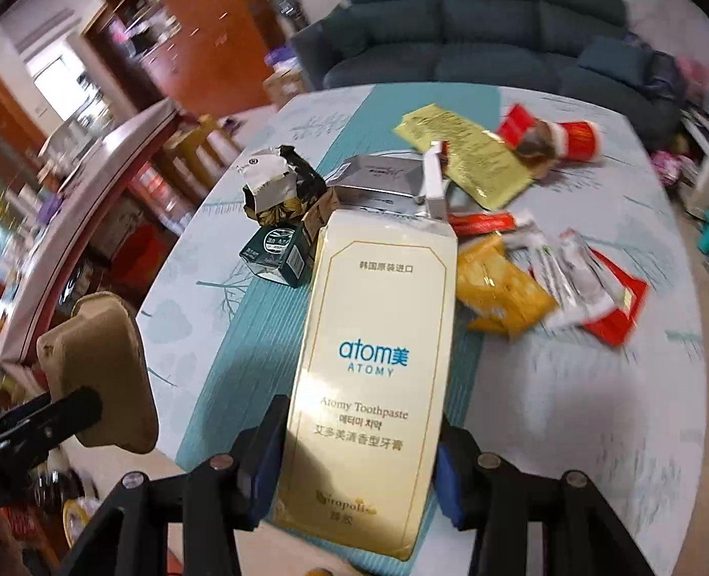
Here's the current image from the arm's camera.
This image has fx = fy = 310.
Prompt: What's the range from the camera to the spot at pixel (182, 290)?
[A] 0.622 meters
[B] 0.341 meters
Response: B

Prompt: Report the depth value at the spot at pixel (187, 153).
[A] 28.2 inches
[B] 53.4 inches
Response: B

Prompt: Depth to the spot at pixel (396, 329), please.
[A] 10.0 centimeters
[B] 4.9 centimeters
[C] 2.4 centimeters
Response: A

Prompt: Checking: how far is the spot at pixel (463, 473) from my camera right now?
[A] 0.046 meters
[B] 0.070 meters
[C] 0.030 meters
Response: B

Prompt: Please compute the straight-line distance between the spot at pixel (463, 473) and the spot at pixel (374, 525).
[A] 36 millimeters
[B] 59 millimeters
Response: A

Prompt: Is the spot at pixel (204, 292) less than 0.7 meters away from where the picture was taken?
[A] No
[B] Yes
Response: B

